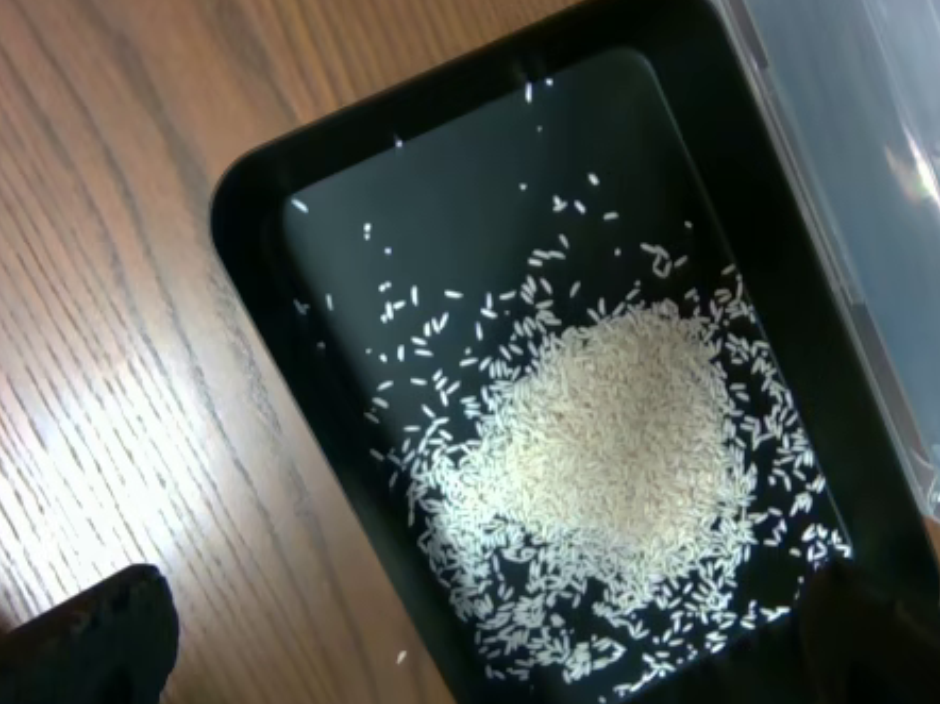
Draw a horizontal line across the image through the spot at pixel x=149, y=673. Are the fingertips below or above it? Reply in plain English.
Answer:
In the image, the fingertips are above the spot at pixel x=149, y=673.
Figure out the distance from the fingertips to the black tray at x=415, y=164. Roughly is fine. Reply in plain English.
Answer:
The black tray at x=415, y=164 is located 194 millimeters from the end effector's fingertips.
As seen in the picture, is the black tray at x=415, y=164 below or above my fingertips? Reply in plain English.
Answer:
In the picture, the black tray at x=415, y=164 is above the fingertips.
